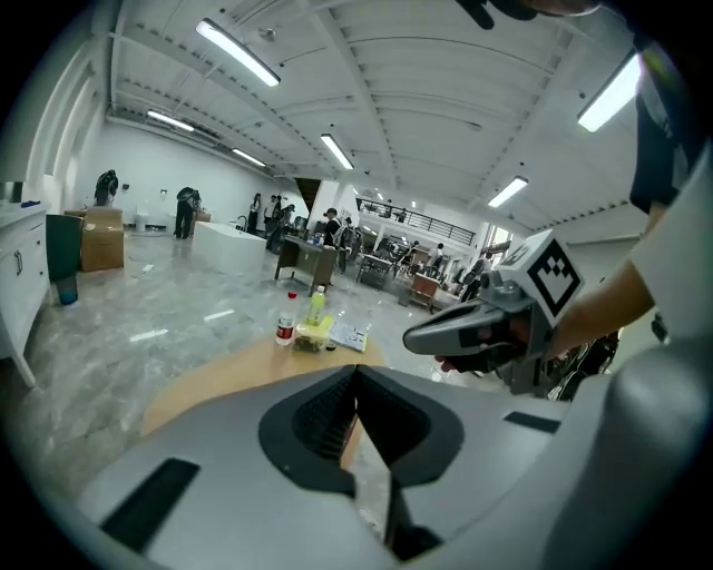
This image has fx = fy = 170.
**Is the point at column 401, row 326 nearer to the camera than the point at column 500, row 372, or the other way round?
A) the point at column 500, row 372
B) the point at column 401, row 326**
A

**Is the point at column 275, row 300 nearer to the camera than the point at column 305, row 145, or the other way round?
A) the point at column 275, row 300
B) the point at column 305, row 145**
A

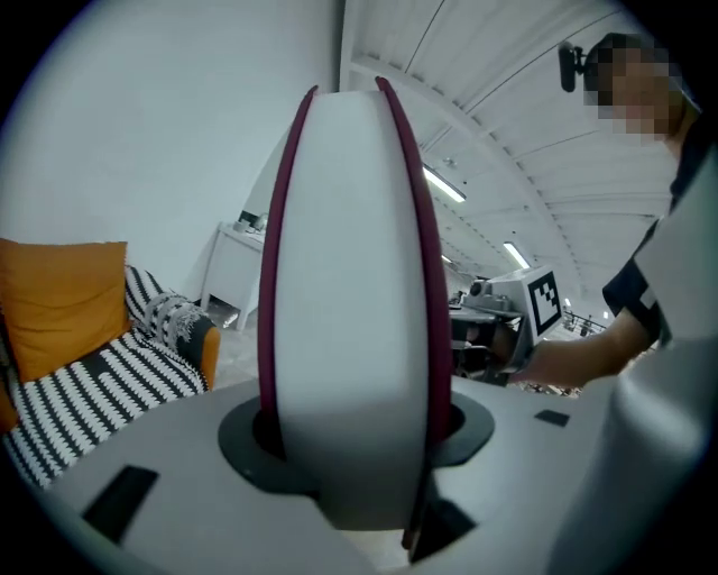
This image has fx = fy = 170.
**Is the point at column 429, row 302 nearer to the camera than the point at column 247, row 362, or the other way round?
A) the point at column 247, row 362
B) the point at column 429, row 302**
B

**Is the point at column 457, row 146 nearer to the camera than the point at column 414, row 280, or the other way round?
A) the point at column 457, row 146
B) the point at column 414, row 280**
B

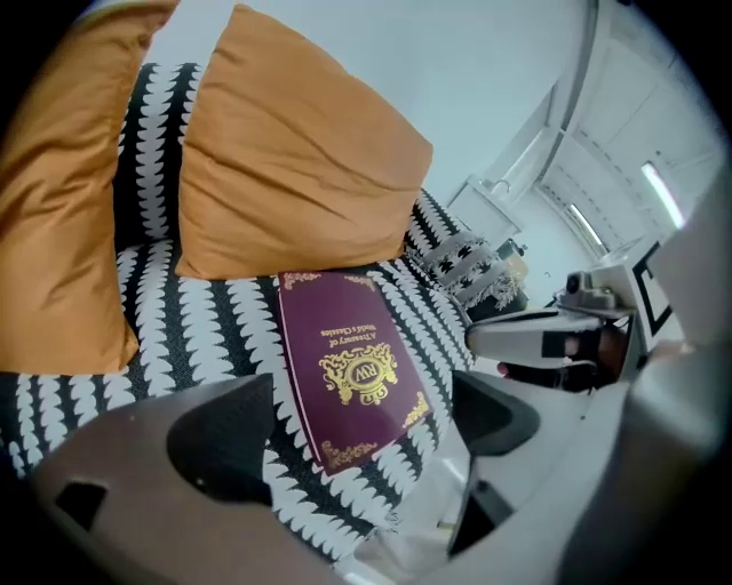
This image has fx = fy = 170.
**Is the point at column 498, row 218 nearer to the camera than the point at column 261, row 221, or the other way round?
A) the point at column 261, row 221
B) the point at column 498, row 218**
A

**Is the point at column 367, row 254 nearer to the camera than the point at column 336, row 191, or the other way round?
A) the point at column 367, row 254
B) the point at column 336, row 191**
B

